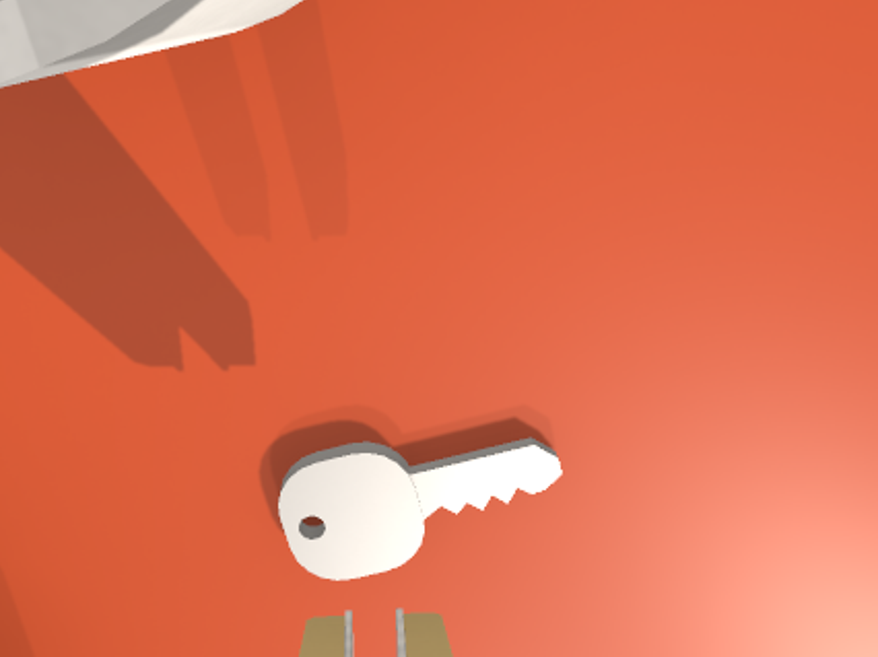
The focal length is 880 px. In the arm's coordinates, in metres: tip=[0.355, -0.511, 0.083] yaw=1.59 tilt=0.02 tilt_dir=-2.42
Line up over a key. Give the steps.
Key: at (394, 499)
Where the gripper would land: (373, 530)
Offset right in the image ≈ 0.003 m
Offset up in the image ≈ 0.006 m
Image right, in the arm's axes = (cos(yaw), sin(yaw)) = (cos(1.59), sin(1.59)) = (-0.019, 1.000)
Image up, in the arm's axes = (-sin(yaw), cos(yaw)) = (-1.000, -0.019)
Move = offset right × image right + offset up × image up = 0.003 × (-0.019, 1.000) + 0.006 × (-1.000, -0.019) = (-0.006, 0.003) m
Goal = tip + move = (0.355, -0.511) + (-0.006, 0.003) = (0.349, -0.508) m
Length of the move = √((-0.006)² + 0.003²) = 0.007 m
Lined up before the move (within 0.02 m)? 0.007 < 0.02, so yes
